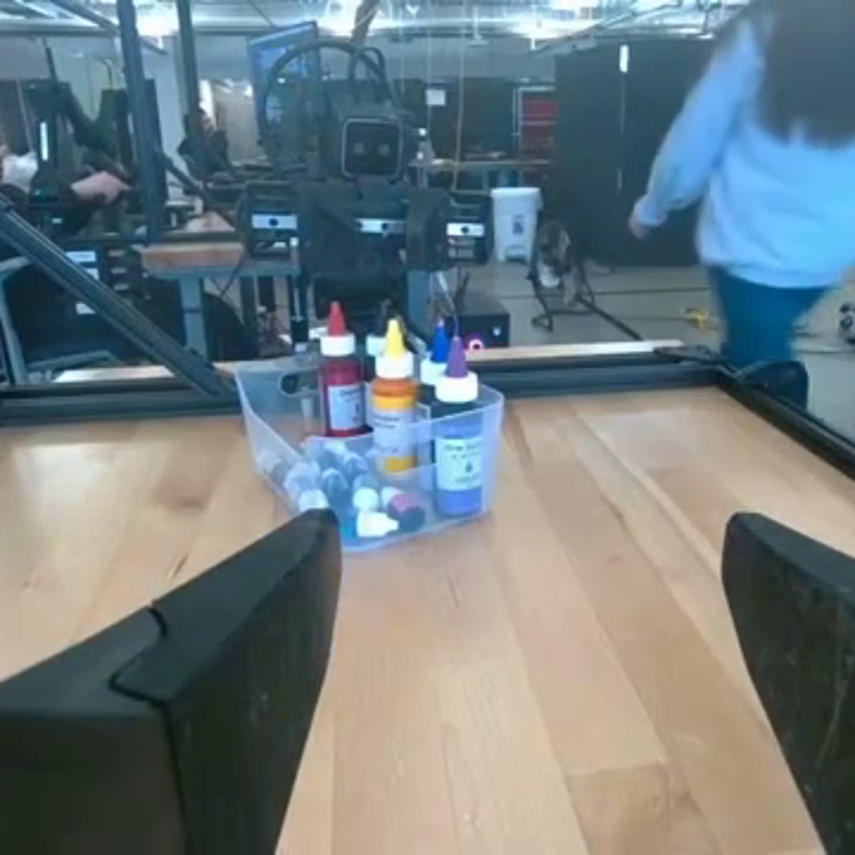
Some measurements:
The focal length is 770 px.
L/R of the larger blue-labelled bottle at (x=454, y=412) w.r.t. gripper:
Left
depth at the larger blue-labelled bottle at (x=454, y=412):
50 cm
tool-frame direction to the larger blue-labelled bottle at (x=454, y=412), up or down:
Down
